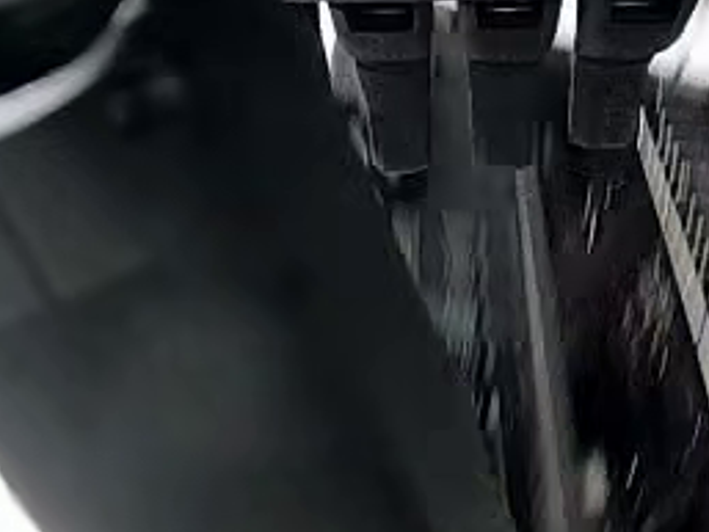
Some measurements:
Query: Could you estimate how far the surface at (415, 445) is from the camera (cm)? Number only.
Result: 7
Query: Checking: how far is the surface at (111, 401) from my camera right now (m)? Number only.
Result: 0.06
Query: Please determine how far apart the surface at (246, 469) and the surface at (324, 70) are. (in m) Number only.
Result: 0.03
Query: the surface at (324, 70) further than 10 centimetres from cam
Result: no
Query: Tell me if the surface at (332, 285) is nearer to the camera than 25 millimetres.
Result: no
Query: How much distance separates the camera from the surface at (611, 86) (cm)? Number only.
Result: 14
